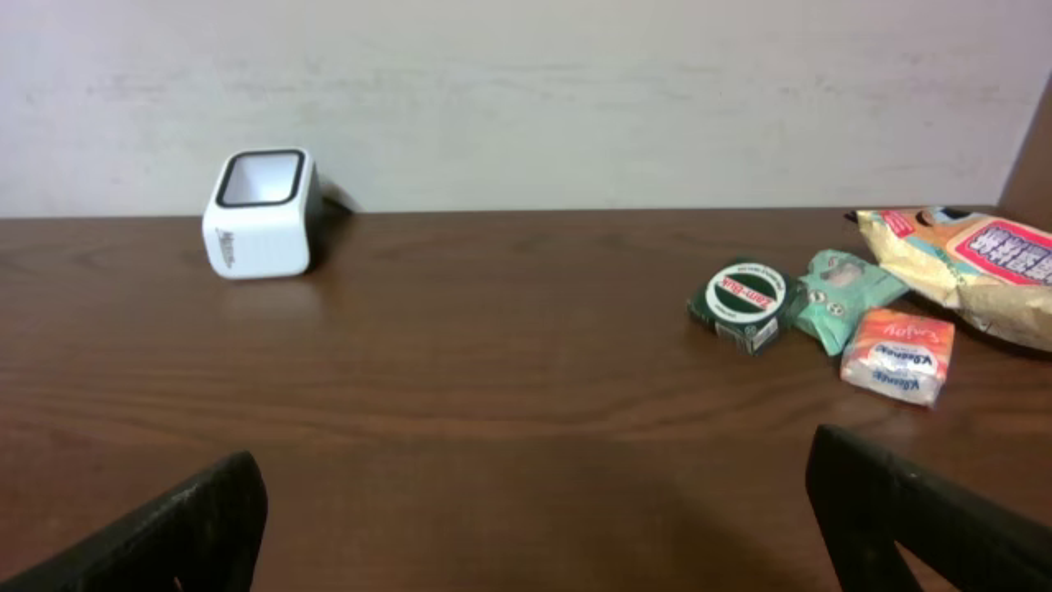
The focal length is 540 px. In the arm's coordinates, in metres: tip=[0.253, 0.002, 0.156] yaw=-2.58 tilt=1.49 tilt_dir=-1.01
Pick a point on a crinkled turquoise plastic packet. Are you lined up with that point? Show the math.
Crinkled turquoise plastic packet: at (852, 286)
Spot straight below the gripper: below the image
Offset right in the image: about 0.254 m
Offset up in the image: about 0.295 m
Image right, in the arm's axes = (cos(yaw), sin(yaw)) = (cos(-2.58), sin(-2.58)) = (-0.846, -0.533)
Image up, in the arm's axes = (-sin(yaw), cos(yaw)) = (0.533, -0.846)
Move = offset right * image right + offset up * image up = 0.254 * (-0.846, -0.533) + 0.295 * (0.533, -0.846) = (-0.058, -0.385) m
Goal = tip + move = (0.253, 0.002) + (-0.058, -0.385) = (0.195, -0.383) m
Length of the move = sqrt((-0.058)^2 + (-0.385)^2) = 0.389 m
Lined up (within 0.02 m)? 0.389 >= 0.02, so no
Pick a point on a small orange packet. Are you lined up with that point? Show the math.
Small orange packet: at (896, 354)
Spot straight below the gripper: below the image
Offset right in the image: about 0.240 m
Offset up in the image: about 0.213 m
Image right, in the arm's axes = (cos(yaw), sin(yaw)) = (cos(-2.58), sin(-2.58)) = (-0.846, -0.533)
Image up, in the arm's axes = (-sin(yaw), cos(yaw)) = (0.533, -0.846)
Move = offset right * image right + offset up * image up = 0.240 * (-0.846, -0.533) + 0.213 * (0.533, -0.846) = (-0.090, -0.308) m
Goal = tip + move = (0.253, 0.002) + (-0.090, -0.308) = (0.163, -0.306) m
Length of the move = sqrt((-0.090)^2 + (-0.308)^2) = 0.321 m
Lined up (within 0.02 m)? 0.321 >= 0.02, so no
